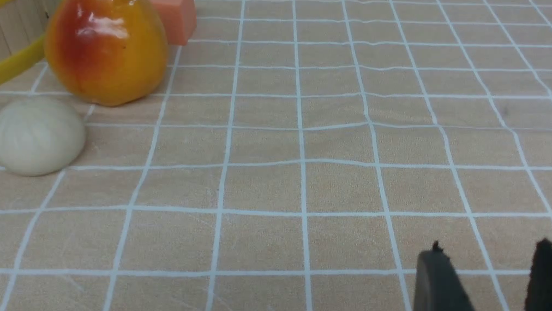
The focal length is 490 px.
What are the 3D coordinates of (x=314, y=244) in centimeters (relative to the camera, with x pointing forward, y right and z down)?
(26.0, 2.0, 4.7)

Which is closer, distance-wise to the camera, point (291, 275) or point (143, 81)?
point (291, 275)

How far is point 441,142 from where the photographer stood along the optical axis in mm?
321

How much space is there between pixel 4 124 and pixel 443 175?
0.843 feet

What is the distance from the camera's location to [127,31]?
12.37 inches

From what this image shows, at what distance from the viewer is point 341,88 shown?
1.207 ft

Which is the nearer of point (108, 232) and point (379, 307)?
point (379, 307)

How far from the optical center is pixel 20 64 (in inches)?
14.91

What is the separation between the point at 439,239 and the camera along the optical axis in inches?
10.25

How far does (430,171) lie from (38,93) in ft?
0.906

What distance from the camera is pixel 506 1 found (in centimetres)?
47.9

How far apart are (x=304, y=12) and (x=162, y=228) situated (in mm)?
272

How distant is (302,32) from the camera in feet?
1.421

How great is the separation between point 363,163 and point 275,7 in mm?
223

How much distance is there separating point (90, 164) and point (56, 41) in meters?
0.080

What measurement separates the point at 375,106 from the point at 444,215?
10.6 centimetres

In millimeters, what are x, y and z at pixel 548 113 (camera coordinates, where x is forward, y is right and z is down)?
(344, 192, -30)

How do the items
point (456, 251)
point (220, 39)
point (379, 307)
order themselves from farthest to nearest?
point (220, 39), point (456, 251), point (379, 307)

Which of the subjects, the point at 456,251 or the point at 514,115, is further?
the point at 514,115

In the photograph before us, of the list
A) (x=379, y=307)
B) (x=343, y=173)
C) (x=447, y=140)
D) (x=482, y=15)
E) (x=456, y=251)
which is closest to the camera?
(x=379, y=307)

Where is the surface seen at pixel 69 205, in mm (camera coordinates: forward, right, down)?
(281, -115, 28)

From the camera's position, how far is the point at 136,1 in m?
0.319

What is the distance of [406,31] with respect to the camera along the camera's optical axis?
1.423ft
